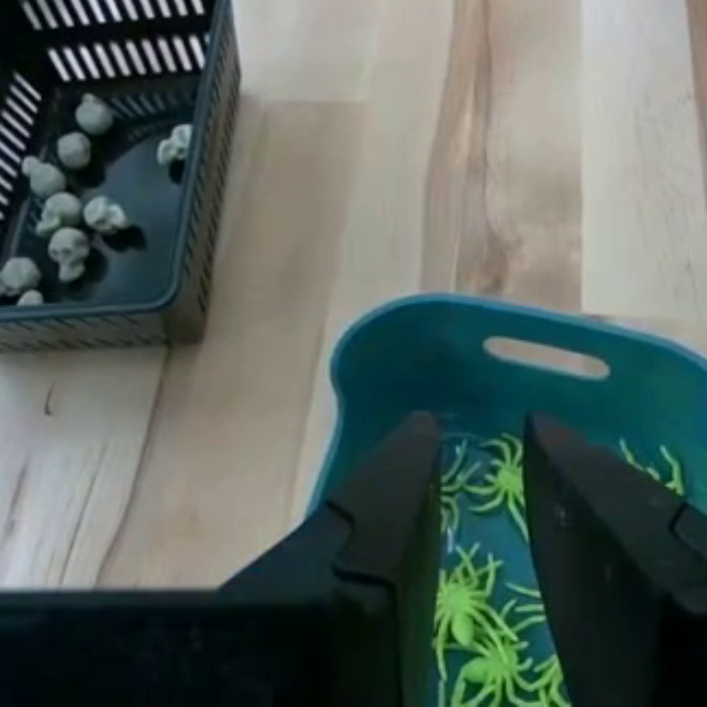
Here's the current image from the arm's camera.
- Turn the picture a quarter turn counterclockwise: would the lime green plastic spider at (677, 468) be below or above the lime-green spider at (502, 487)?
a. below b. above
- b
- When passing the lime-green spider at (502, 487) over to the lime green plastic spider at (677, 468), does the object travel rightward in the photo?
a. yes b. no
- a
